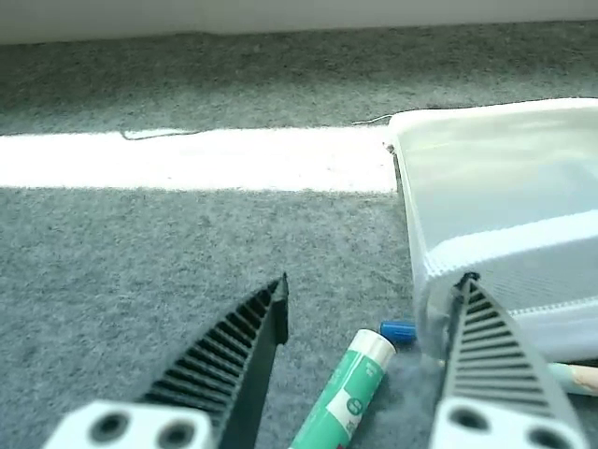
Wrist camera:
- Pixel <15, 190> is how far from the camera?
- 290 mm
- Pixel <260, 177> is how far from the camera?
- 284 mm
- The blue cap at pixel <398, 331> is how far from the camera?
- 200 mm
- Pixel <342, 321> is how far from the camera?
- 213 mm
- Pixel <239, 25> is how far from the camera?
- 414 mm
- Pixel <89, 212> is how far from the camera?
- 272 mm
